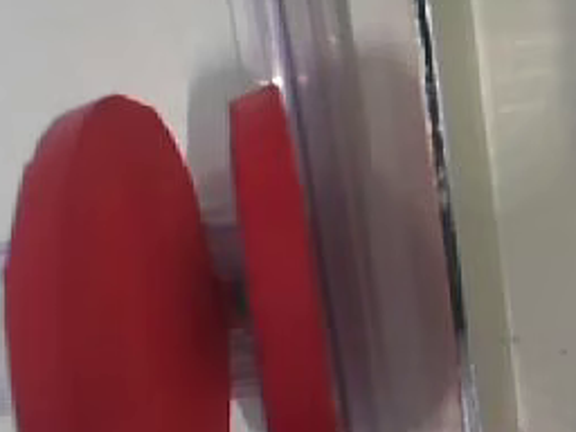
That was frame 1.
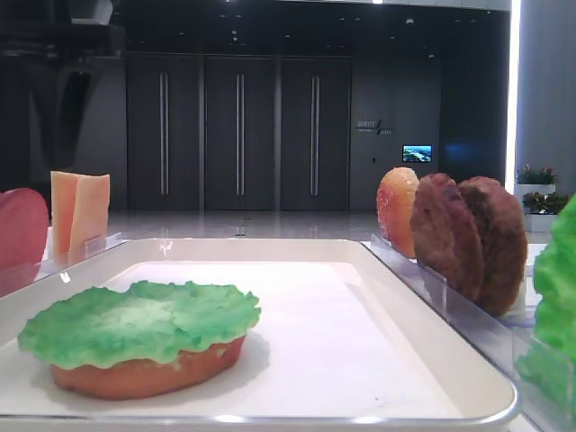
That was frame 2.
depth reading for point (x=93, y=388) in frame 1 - 14.4 centimeters
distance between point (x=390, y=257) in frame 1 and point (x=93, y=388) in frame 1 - 8.5 centimeters
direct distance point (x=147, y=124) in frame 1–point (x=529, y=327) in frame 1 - 8.5 centimeters
